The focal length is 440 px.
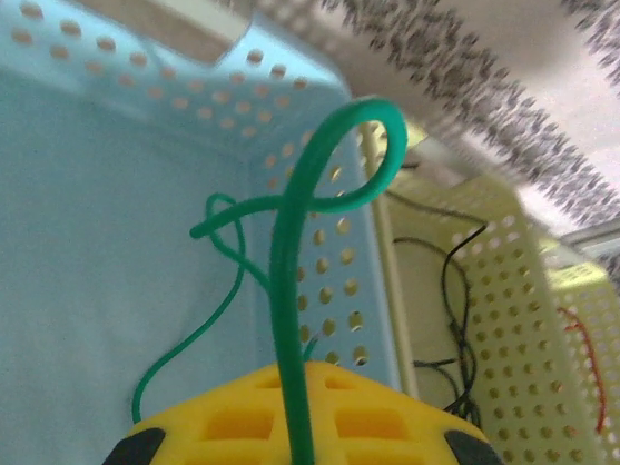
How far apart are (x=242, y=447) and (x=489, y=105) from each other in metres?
0.47

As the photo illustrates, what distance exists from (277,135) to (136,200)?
0.278 ft

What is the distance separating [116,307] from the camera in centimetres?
18.9

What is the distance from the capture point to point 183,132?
238 mm

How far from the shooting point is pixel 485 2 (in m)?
0.35

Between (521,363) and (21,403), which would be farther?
(521,363)

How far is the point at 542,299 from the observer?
1.124ft

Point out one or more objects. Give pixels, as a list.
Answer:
- dark green cable (285, 276)

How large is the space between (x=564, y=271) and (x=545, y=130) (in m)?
0.16

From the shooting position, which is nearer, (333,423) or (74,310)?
(333,423)

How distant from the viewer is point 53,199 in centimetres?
18.5

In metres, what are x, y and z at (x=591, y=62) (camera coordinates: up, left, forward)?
(0.161, -0.267, 0.413)

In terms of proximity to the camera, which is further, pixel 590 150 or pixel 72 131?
pixel 590 150

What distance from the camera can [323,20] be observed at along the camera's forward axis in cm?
36.3

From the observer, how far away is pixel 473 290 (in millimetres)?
381

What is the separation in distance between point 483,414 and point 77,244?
325 mm

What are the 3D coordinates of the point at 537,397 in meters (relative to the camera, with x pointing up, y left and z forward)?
(-0.123, -0.169, 0.330)

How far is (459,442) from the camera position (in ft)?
0.20
